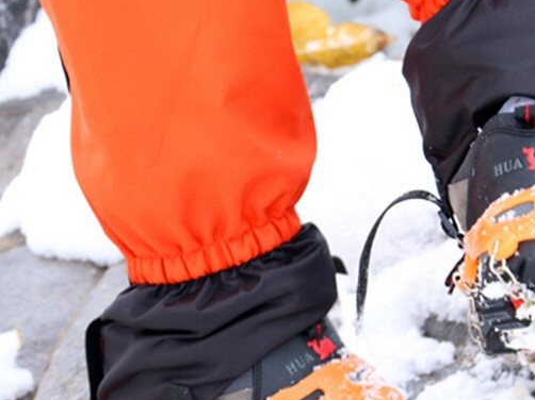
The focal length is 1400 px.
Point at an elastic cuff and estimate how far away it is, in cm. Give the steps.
Location: (213, 254)
Edges: (130, 280), (301, 227)
Apparent size = √((301 − 130)² + (280 − 227)²) = 179 px
Physical size ≈ 13.0 cm
Depth = focal length × physical size ÷ apparent size = 1400 × 13.0 ÷ 179 = 101.7 cm
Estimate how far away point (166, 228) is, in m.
0.996
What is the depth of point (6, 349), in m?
1.359
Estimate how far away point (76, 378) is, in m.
1.296
